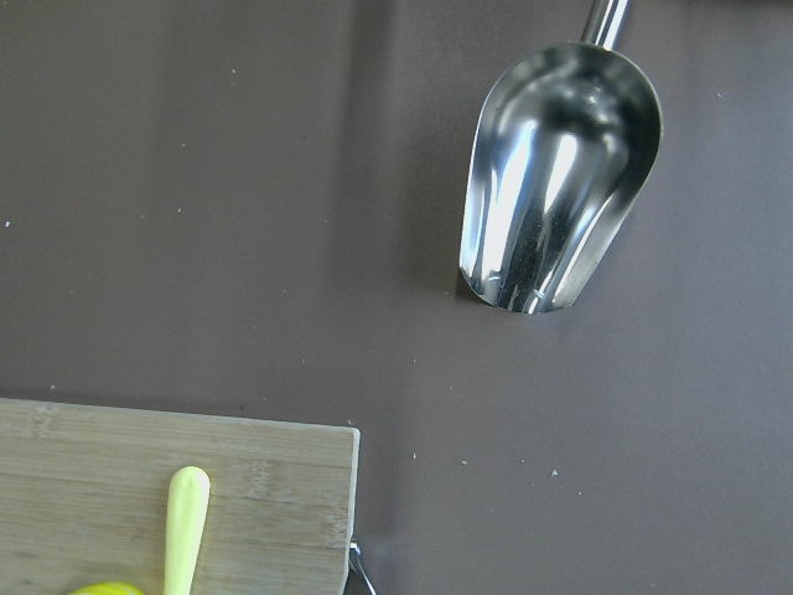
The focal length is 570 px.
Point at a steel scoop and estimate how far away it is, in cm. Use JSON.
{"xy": [556, 180], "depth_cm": 32.5}
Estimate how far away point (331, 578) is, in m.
0.315
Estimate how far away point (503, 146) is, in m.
0.325
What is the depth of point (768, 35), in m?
0.346
